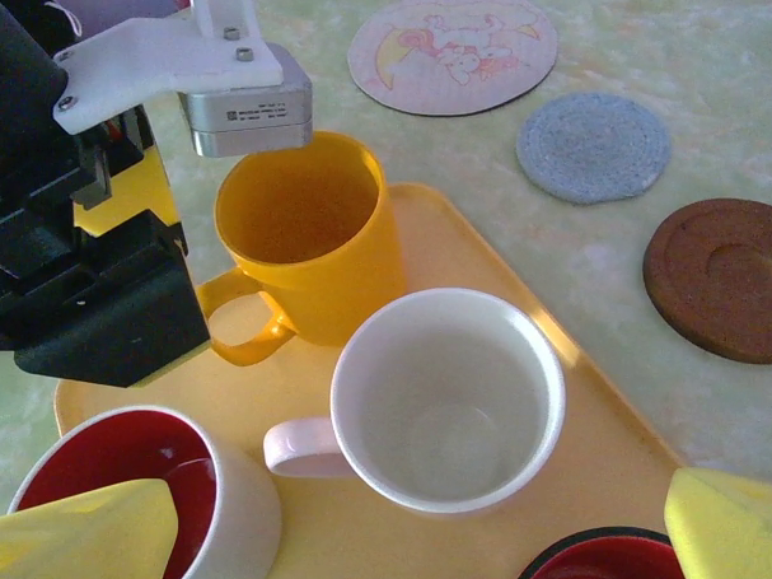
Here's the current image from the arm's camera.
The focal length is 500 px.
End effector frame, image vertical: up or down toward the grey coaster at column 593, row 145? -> Up in the wrist-cam view.
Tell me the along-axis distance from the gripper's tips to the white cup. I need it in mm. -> Roughly 147 mm.
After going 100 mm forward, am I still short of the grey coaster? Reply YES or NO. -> YES
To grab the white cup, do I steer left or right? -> Right!
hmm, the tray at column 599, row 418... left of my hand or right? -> Right, judging by the image.
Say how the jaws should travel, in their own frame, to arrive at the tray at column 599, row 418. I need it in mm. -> You'd move 98 mm to the right, 92 mm down and 142 mm forward.
